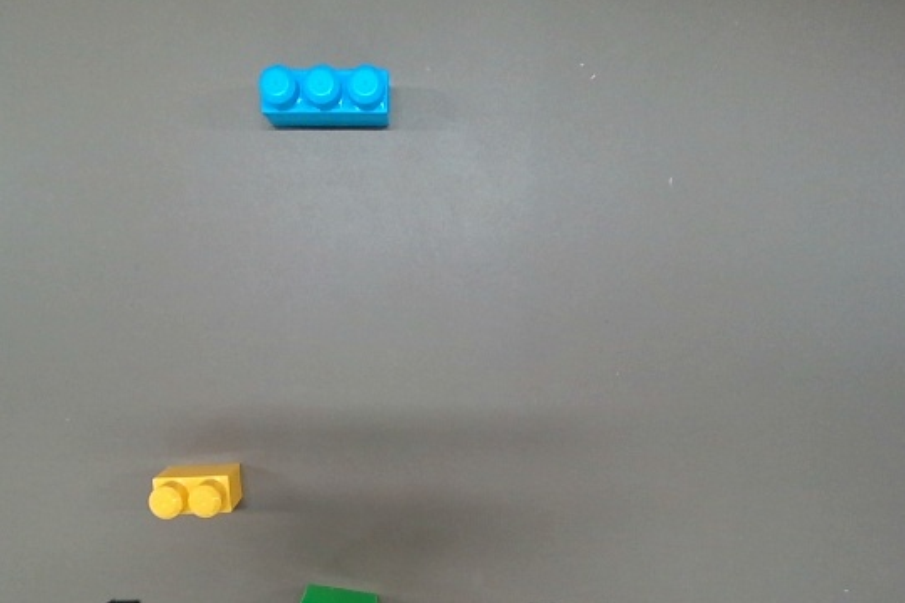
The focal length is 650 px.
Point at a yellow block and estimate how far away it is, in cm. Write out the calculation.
Location: (203, 491)
Edge pixels: (151, 493), (239, 488)
Size in the image = √((239 − 151)² + (493 − 488)²) = 88 px
Real size ≈ 6.9 cm
Depth = focal length × real size / size in the image = 650 × 6.9 / 88 = 51.0 cm
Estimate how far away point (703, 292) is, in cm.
52.3
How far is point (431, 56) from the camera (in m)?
0.505
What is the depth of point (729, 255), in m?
0.518
